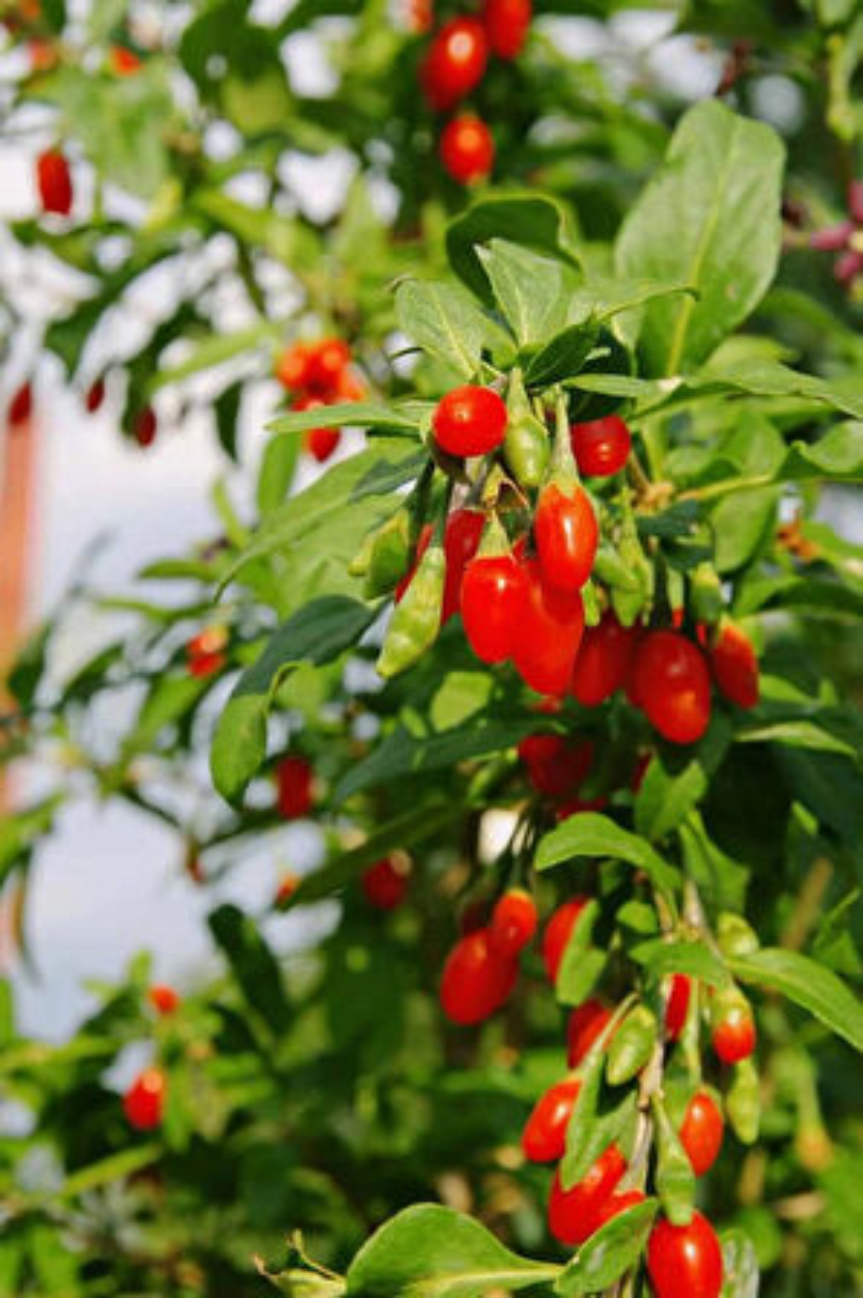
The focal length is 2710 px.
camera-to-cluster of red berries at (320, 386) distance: 49.3 centimetres.
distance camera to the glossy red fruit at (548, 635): 30.1 centimetres.
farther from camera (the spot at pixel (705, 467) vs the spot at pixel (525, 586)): The spot at pixel (705, 467).
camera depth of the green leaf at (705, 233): 37.7 centimetres.
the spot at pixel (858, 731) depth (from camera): 36.0 centimetres.
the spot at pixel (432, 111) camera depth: 53.6 centimetres.
